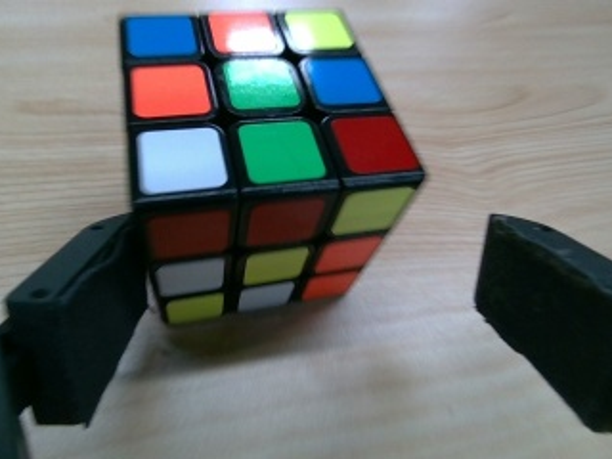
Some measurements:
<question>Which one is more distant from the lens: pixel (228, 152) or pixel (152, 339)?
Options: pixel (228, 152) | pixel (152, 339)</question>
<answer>pixel (152, 339)</answer>
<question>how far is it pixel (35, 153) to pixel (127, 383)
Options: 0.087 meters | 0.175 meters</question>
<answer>0.087 meters</answer>
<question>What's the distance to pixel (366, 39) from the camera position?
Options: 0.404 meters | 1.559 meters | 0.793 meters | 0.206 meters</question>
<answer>0.206 meters</answer>
